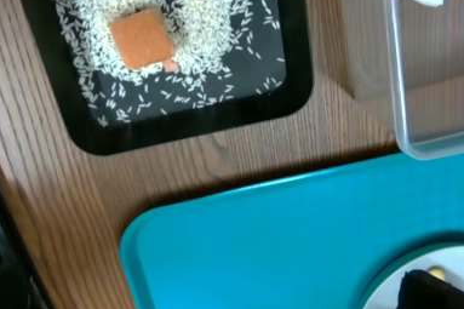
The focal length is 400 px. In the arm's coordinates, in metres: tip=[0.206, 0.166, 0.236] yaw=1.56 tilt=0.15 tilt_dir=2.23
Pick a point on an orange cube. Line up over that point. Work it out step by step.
Orange cube: at (141, 35)
Going straight down, the gripper lands at: (177, 81)
Offset right in the image ≈ -0.026 m
Offset up in the image ≈ 0.038 m
Image right, in the arm's axes = (cos(yaw), sin(yaw)) = (cos(1.56), sin(1.56)) = (0.011, 1.000)
Image up, in the arm's axes = (-sin(yaw), cos(yaw)) = (-1.000, 0.011)
Move = offset right × image right + offset up × image up = -0.026 × (0.011, 1.000) + 0.038 × (-1.000, 0.011) = (-0.038, -0.026) m
Target = tip + move = (0.206, 0.166) + (-0.038, -0.026) = (0.168, 0.140) m
Length of the move = √((-0.038)² + (-0.026)²) = 0.046 m
Lined up before the move (within 0.02 m)? 0.046 ≥ 0.02, so no
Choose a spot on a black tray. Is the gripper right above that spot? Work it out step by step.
Black tray: at (121, 137)
Going straight down, the gripper lands at: (177, 81)
Offset right in the image ≈ -0.048 m
Offset up in the image ≈ -0.046 m
Image right, in the arm's axes = (cos(yaw), sin(yaw)) = (cos(1.56), sin(1.56)) = (0.011, 1.000)
Image up, in the arm's axes = (-sin(yaw), cos(yaw)) = (-1.000, 0.011)
Move = offset right × image right + offset up × image up = -0.048 × (0.011, 1.000) + (-0.046) × (-1.000, 0.011) = (0.045, -0.049) m
Target = tip + move = (0.206, 0.166) + (0.045, -0.049) = (0.251, 0.117) m
Length of the move = √(0.045² + (-0.049)²) = 0.067 m
Lined up (within 0.02 m)? 0.067 ≥ 0.02, so no
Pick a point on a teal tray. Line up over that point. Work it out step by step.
Teal tray: at (253, 259)
Going straight down, the gripper lands at: (177, 81)
Offset right in the image ≈ 0.072 m
Offset up in the image ≈ -0.181 m
Image right, in the arm's axes = (cos(yaw), sin(yaw)) = (cos(1.56), sin(1.56)) = (0.011, 1.000)
Image up, in the arm's axes = (-sin(yaw), cos(yaw)) = (-1.000, 0.011)
Move = offset right × image right + offset up × image up = 0.072 × (0.011, 1.000) + (-0.181) × (-1.000, 0.011) = (0.182, 0.070) m
Target = tip + move = (0.206, 0.166) + (0.182, 0.070) = (0.388, 0.236) m
Length of the move = √(0.182² + 0.070²) = 0.195 m
Lined up before the move (within 0.02 m)? 0.195 ≥ 0.02, so no
